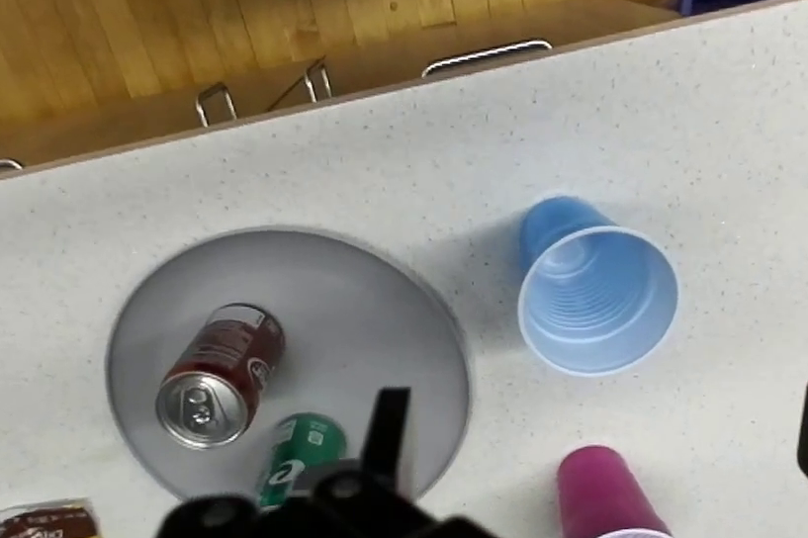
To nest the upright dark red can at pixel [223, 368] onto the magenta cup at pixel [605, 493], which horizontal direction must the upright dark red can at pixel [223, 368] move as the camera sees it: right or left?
right
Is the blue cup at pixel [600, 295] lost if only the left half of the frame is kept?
yes
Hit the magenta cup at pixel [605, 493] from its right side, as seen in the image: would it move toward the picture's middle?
yes
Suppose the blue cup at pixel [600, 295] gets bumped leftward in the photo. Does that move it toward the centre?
yes
